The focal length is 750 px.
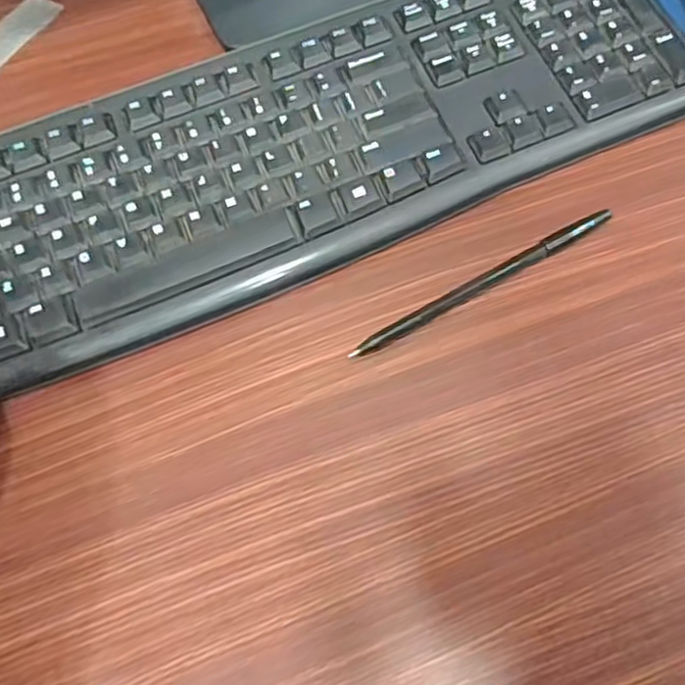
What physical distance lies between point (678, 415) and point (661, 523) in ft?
0.165

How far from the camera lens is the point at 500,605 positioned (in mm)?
314

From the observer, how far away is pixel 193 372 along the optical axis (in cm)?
38.0

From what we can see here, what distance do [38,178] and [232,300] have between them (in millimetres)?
128

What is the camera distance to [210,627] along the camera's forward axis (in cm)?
33.2

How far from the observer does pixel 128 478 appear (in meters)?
0.366

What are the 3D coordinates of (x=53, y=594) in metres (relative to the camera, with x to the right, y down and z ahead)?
(-0.121, 0.106, 0.351)

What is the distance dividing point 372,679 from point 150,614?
9.8cm

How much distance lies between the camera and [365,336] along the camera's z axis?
37.1 cm

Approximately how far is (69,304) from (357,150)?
16.2cm

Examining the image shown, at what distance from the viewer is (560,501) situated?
325mm

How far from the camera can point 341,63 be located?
41.7cm

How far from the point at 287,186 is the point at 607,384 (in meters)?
0.190

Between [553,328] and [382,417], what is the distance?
0.093m

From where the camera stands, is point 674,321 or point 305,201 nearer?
point 674,321

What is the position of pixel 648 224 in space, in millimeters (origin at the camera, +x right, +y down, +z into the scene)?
(159, -61, 365)

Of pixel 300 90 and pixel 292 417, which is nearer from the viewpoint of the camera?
pixel 292 417

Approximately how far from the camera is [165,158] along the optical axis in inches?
16.12

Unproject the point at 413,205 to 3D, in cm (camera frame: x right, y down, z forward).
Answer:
(3.8, -7.2, 38.1)

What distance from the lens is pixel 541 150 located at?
0.383 metres
